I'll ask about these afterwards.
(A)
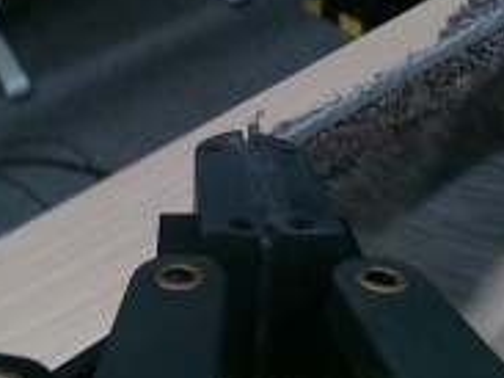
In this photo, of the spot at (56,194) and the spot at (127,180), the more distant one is the spot at (56,194).
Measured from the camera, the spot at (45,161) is 5 ft away.
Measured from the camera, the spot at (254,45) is 6 ft away.
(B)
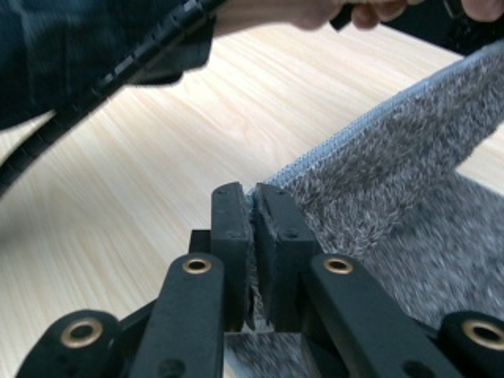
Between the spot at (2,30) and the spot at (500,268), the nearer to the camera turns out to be the spot at (2,30).
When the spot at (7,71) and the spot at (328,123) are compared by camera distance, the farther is the spot at (328,123).
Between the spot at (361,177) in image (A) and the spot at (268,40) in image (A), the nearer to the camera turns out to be the spot at (361,177) in image (A).
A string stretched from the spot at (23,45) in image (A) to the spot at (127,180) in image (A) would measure 5 ft.
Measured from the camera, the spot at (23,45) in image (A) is 6 ft away.
